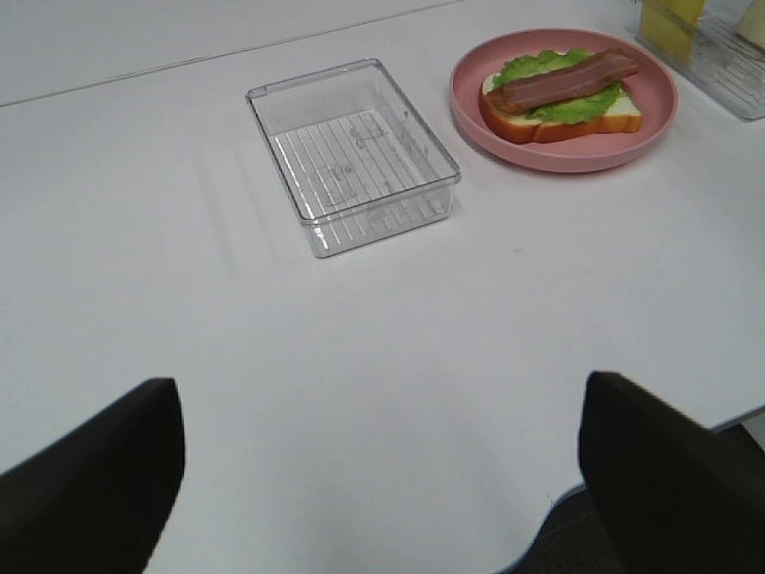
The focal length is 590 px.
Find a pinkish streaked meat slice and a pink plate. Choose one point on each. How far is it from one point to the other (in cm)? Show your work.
Pinkish streaked meat slice: at (580, 80), depth ≈ 55.6 cm
Pink plate: at (652, 89), depth ≈ 56.9 cm
Difference across the image ≈ 7.3 cm
Depth difference = 56.9 - 55.6 = 1.3 cm
Straight-line distance = √(difference across the image² + depth difference²) = √(7.3² + 1.3²) = 7.4 cm
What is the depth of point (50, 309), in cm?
45.3
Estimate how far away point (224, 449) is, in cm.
37.4
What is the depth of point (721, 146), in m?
0.54
